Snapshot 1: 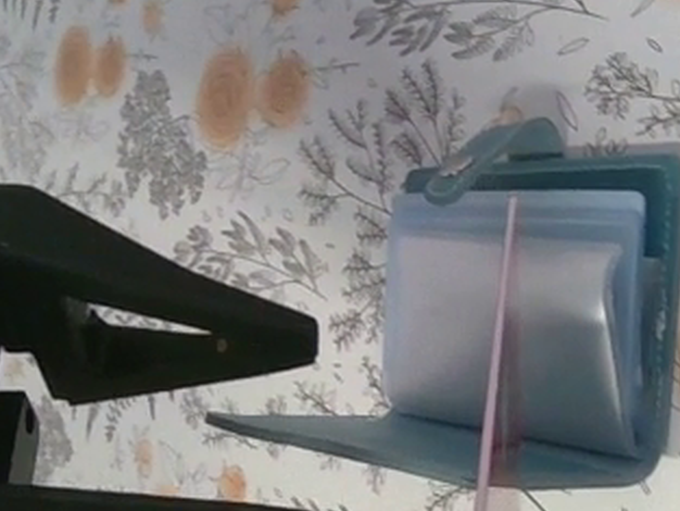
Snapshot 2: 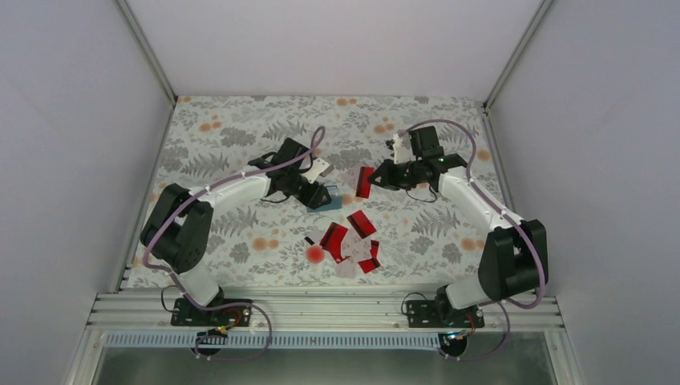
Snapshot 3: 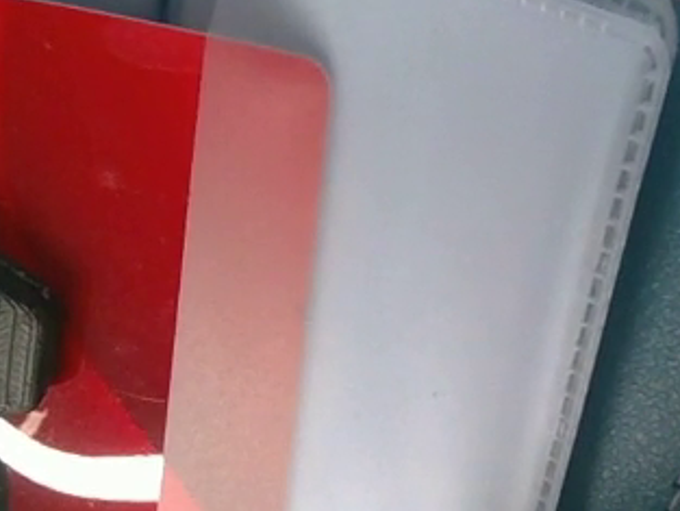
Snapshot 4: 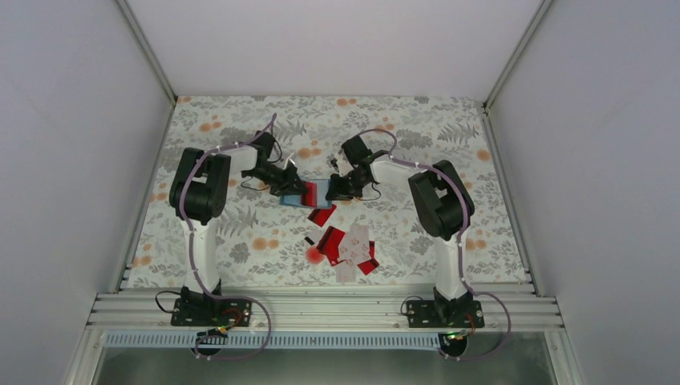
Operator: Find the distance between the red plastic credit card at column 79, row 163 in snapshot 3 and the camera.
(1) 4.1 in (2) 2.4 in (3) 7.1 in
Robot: 1
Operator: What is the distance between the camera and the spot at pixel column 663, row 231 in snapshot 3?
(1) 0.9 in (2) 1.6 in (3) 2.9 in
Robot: 3
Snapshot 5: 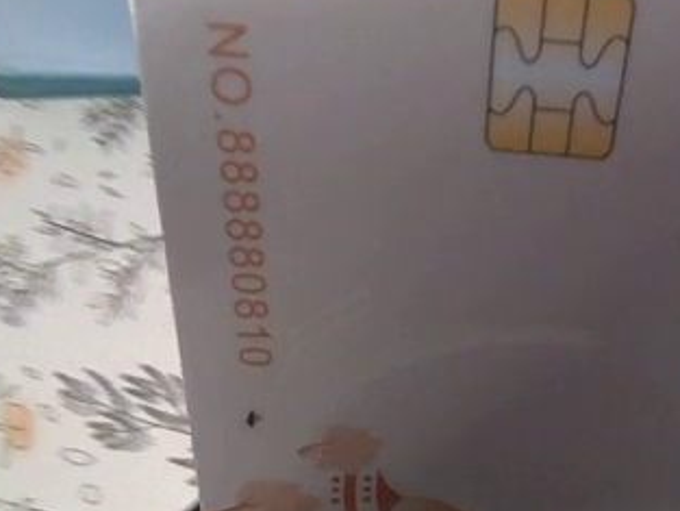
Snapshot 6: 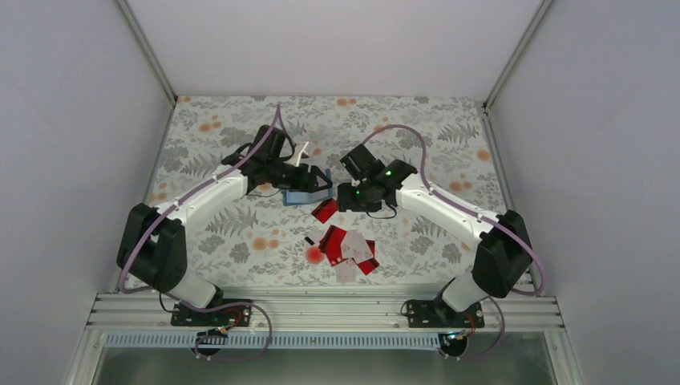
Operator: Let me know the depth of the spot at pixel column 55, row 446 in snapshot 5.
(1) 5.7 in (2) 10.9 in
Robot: 2
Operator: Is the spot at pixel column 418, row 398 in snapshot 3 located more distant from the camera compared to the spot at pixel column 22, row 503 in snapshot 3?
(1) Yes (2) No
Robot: 2
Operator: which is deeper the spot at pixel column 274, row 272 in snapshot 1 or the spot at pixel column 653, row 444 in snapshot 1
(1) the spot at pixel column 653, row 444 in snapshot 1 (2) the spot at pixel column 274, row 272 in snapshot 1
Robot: 2
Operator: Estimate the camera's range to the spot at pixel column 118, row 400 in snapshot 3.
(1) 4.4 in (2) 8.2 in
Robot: 1
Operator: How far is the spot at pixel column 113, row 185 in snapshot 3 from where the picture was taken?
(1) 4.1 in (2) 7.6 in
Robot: 1
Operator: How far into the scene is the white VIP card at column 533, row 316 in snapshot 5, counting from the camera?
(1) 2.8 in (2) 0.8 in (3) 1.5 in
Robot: 1
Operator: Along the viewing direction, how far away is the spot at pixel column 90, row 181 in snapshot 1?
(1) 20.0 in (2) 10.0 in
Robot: 1
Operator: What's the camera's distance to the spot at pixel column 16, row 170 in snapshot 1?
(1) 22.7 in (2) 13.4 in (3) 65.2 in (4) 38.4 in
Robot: 1
